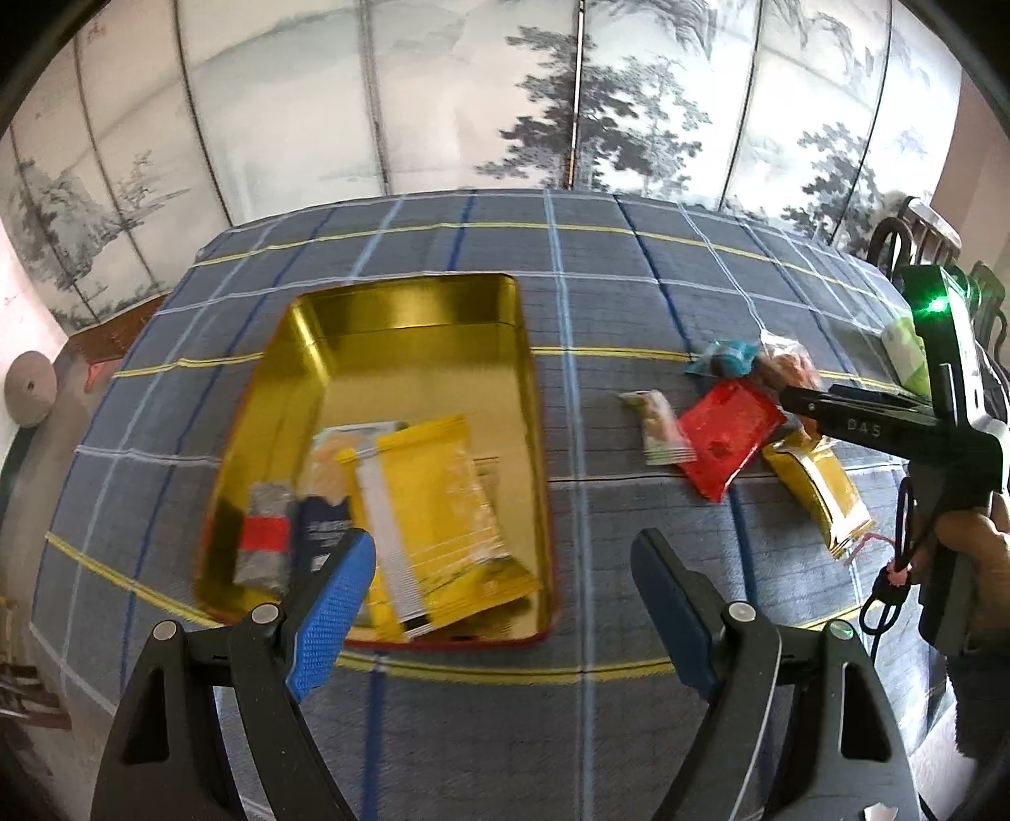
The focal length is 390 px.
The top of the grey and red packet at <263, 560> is 37 mm above the table.
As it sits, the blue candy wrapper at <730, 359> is 36 mm tall.
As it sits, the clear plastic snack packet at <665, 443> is 24 mm tall.
